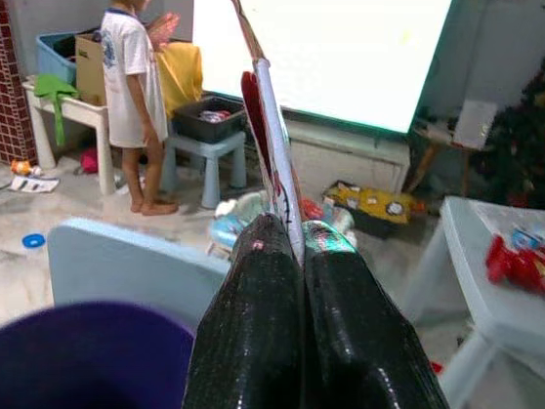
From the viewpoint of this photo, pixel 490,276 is 83 centimeters away.
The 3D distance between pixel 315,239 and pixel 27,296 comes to 143 centimeters.
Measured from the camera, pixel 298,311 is 6 centimeters away.
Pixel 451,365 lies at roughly 83 centimeters from the camera.
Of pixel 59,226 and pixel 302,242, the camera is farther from pixel 59,226.
